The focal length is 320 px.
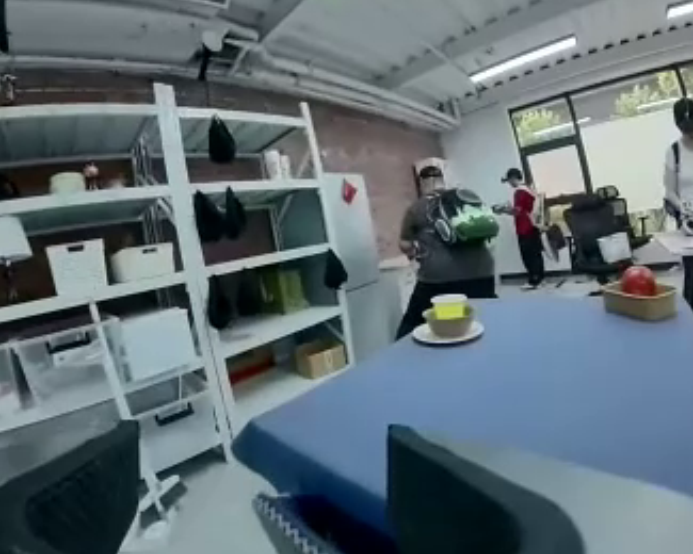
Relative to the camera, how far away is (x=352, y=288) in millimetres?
2377

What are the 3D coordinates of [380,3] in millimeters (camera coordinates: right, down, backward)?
(422, -2268, -2294)

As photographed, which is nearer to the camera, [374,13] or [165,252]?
[165,252]

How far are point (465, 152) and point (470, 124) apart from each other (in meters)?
0.454

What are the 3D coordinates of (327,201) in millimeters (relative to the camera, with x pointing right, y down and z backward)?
(-115, -500, -2121)

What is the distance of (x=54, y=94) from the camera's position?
130.4cm

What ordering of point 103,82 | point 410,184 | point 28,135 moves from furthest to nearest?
point 410,184
point 103,82
point 28,135

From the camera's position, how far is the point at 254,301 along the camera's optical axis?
5.295ft

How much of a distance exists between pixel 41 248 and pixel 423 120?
477.3 cm

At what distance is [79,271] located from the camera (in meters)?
1.054

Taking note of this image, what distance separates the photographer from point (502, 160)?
4974mm

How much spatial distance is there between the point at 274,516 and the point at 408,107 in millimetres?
4443

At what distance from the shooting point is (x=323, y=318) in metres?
2.065

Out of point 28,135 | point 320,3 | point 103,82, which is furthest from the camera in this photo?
point 320,3

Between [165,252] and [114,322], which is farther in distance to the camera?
[165,252]

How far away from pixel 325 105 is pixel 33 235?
2989 mm

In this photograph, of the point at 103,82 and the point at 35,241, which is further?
the point at 103,82

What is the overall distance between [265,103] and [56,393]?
268.7 centimetres

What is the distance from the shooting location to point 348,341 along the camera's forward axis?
223.9 centimetres

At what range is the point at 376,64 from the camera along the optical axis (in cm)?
336.9

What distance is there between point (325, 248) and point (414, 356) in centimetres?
145.9

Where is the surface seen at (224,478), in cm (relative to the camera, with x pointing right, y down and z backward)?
(-55.5, 102.7, -138.7)

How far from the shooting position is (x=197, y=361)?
54.67 inches
